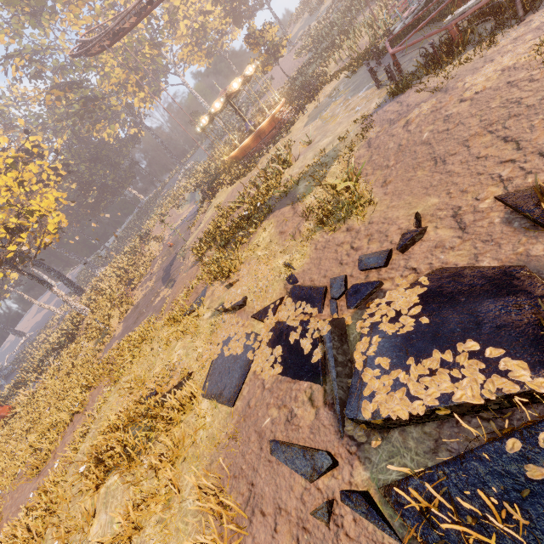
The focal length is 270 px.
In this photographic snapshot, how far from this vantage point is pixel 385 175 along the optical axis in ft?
22.7

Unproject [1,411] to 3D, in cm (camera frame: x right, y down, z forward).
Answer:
(-2019, 1043, 2028)

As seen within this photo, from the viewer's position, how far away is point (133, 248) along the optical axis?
34438mm

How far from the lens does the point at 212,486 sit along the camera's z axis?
13.6ft

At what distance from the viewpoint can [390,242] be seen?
5.23 meters

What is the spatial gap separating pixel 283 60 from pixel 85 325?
52082mm

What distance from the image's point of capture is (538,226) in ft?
11.5

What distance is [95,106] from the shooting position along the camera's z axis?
44.6 m

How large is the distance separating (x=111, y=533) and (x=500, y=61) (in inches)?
498

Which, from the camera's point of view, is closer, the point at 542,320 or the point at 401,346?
the point at 542,320

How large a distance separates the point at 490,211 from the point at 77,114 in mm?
67111

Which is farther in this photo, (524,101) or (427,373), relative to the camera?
(524,101)

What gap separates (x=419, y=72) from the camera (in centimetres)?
936

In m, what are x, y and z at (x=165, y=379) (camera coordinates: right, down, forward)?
(-2.93, 2.95, 7.47)

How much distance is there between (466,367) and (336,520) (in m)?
2.18

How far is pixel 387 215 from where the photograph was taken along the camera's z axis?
5.85 meters

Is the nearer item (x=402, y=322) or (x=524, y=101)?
(x=402, y=322)

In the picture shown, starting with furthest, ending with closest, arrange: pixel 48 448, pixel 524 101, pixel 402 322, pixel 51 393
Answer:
pixel 51 393
pixel 48 448
pixel 524 101
pixel 402 322

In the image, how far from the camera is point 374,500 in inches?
113

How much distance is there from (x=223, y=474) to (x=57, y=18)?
6741 centimetres

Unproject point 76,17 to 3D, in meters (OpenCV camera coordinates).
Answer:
(-30.86, -40.10, 42.84)

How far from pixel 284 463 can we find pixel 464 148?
652cm

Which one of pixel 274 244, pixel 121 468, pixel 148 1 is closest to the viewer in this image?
pixel 121 468
